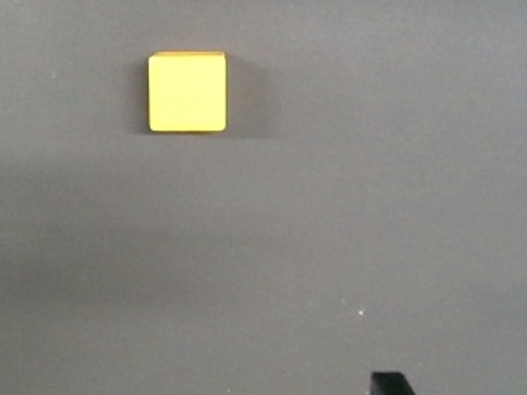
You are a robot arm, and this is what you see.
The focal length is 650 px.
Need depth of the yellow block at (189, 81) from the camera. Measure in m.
0.424 m.
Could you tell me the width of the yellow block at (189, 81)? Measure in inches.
Roughly 1.9 in.
